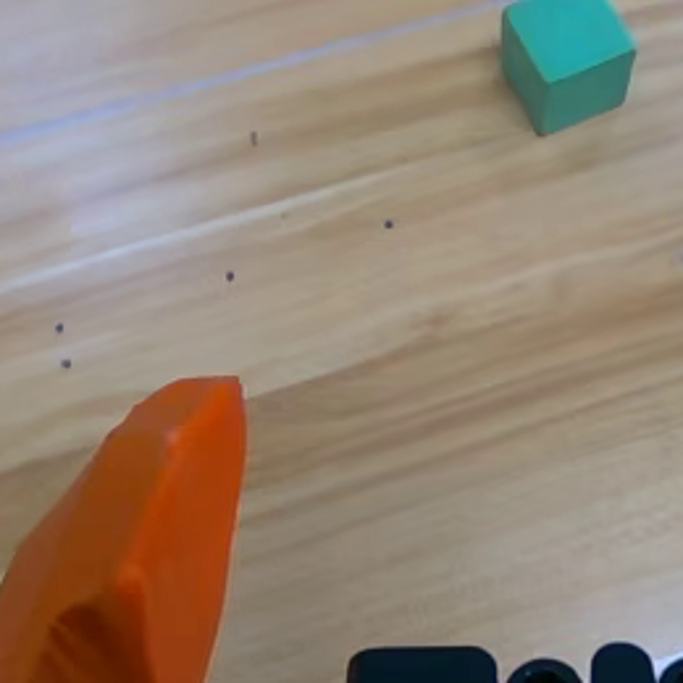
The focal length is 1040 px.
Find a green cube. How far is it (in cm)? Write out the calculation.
Location: (571, 51)
Edge pixels: (509, 83), (625, 25)
Span in the image = √((625 - 509)² + (83 - 25)²) = 130 px
Actual span ≈ 5.2 cm
Distance from the camera = focal length × actual span / span in the image = 1040 × 5.2 / 130 = 41.6 cm
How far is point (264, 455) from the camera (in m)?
0.392
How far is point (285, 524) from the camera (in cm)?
38.4
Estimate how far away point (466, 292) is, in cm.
41.4
